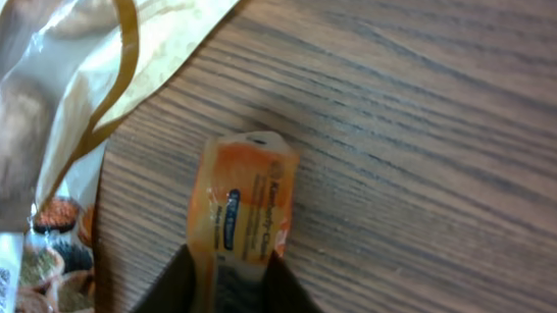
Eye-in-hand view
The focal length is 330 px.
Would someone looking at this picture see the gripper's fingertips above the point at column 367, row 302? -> yes
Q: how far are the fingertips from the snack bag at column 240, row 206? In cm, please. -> 2.8
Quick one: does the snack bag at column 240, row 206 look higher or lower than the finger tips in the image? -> higher
